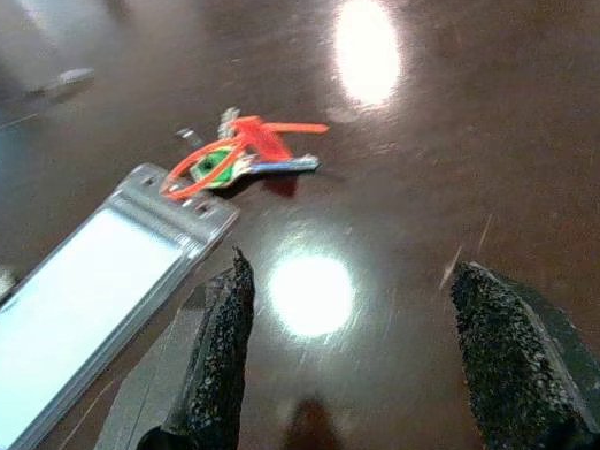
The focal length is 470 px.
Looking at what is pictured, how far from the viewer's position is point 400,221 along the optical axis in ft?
0.532

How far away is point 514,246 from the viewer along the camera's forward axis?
145mm

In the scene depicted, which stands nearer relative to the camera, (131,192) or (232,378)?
(232,378)

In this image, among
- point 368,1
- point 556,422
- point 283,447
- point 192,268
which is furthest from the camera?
point 368,1

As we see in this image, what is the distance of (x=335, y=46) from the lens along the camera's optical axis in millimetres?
231

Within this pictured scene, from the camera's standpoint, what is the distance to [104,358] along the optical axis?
0.157 metres

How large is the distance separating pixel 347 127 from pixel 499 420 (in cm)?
13.9

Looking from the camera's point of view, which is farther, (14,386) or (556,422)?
(14,386)

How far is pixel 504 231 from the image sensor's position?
5.86 inches

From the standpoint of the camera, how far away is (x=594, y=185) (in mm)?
150

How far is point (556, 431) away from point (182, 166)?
16.7cm

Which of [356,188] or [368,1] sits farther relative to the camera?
[368,1]

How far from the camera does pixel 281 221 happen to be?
0.176 metres

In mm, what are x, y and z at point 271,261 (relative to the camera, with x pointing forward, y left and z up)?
(168, 11, -14)

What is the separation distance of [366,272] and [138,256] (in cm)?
8.8

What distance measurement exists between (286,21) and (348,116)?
0.300ft

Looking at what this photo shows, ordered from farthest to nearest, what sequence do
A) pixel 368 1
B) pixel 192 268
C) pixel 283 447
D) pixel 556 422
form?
pixel 368 1 > pixel 192 268 > pixel 283 447 > pixel 556 422

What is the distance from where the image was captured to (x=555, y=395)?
68mm

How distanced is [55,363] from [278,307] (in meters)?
0.080

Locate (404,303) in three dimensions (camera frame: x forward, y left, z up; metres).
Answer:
(0.144, -0.033, -0.025)

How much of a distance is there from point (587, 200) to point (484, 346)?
0.087 m

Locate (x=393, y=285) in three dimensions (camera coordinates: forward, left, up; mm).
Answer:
(149, -31, -20)

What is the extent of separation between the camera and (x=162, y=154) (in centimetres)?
20.3
